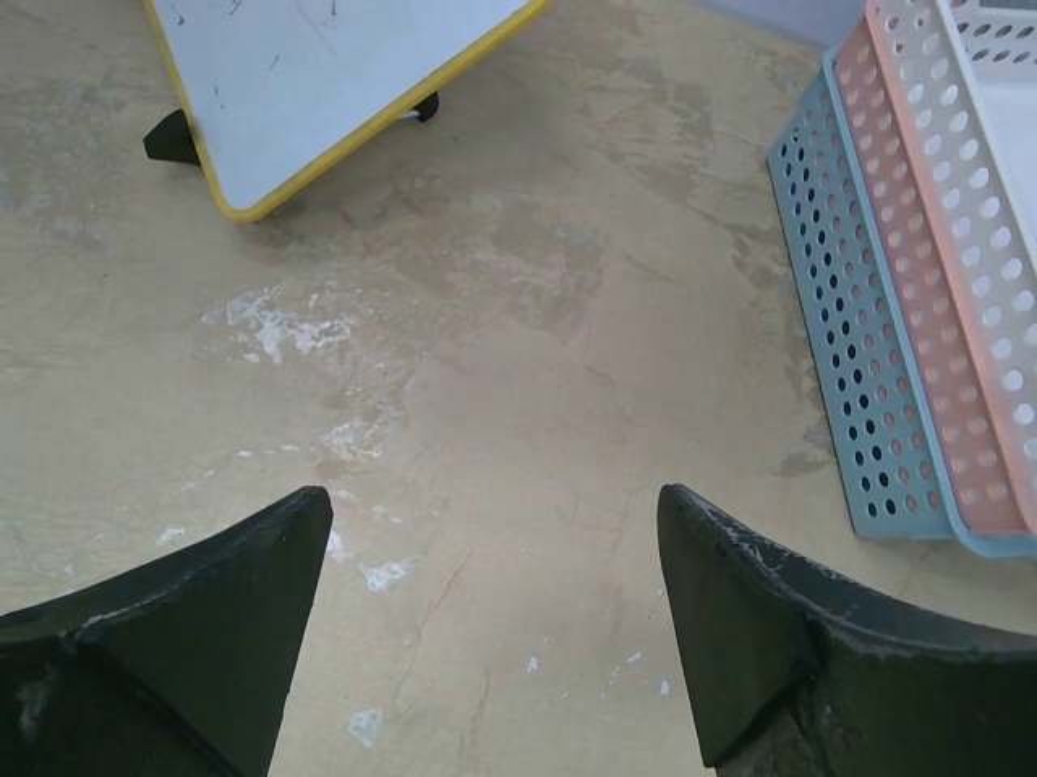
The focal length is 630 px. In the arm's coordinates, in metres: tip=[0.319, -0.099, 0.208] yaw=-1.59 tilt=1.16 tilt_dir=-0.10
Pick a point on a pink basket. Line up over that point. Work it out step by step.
Pink basket: at (989, 505)
Where the gripper would land: (444, 559)
Offset right in the image: about 0.237 m
Offset up in the image: about 0.017 m
Image right, in the arm's axes = (cos(yaw), sin(yaw)) = (cos(-1.59), sin(-1.59)) = (-0.019, -1.000)
Image up, in the arm's axes = (-sin(yaw), cos(yaw)) = (1.000, -0.019)
Move = offset right * image right + offset up * image up = 0.237 * (-0.019, -1.000) + 0.017 * (1.000, -0.019) = (0.012, -0.237) m
Target = tip + move = (0.319, -0.099) + (0.012, -0.237) = (0.331, -0.336) m
Length of the move = sqrt(0.012^2 + (-0.237)^2) = 0.237 m
Lined up already (within 0.02 m)? 0.237 >= 0.02, so no
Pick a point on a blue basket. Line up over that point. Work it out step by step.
Blue basket: at (883, 433)
Where the gripper would land: (444, 559)
Offset right in the image: about 0.231 m
Offset up in the image: about 0.063 m
Image right, in the arm's axes = (cos(yaw), sin(yaw)) = (cos(-1.59), sin(-1.59)) = (-0.019, -1.000)
Image up, in the arm's axes = (-sin(yaw), cos(yaw)) = (1.000, -0.019)
Move = offset right * image right + offset up * image up = 0.231 * (-0.019, -1.000) + 0.063 * (1.000, -0.019) = (0.059, -0.232) m
Target = tip + move = (0.319, -0.099) + (0.059, -0.232) = (0.378, -0.331) m
Length of the move = sqrt(0.059^2 + (-0.232)^2) = 0.239 m
Lined up already (within 0.02 m)? 0.239 >= 0.02, so no
